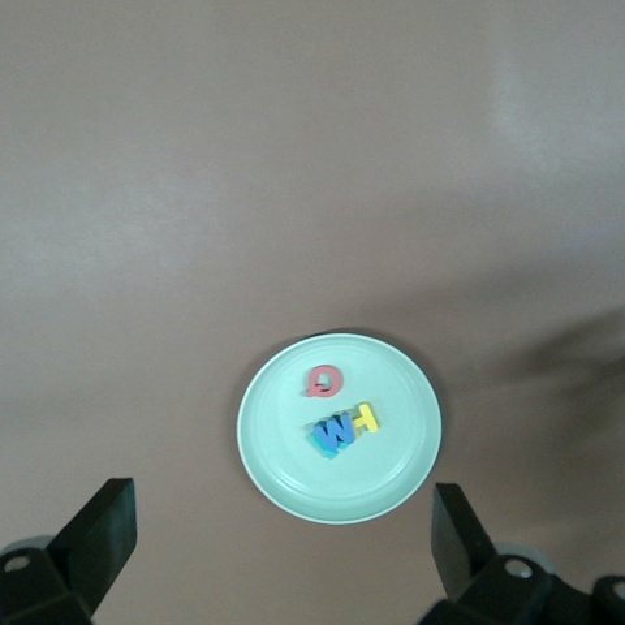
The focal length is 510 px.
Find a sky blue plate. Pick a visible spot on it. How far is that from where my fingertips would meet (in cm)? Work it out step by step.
Where the fingertips would meet: at (284, 508), depth ~ 16.4 cm
Sky blue plate: at (378, 472), depth ~ 52.5 cm
Forward = object depth - fingertip depth = 52.5 - 16.4 = 36.1 cm
Right of the fingertips ~ 7.4 cm
Down from the fingertips ~ 9.8 cm
Total distance = sqrt(forward**2 + right**2 + down**2) = sqrt(36.1**2 + 7.4**2 + 9.8**2) = 38.1 cm
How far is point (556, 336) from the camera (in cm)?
50.9
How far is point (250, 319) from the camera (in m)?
0.497
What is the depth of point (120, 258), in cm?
48.2
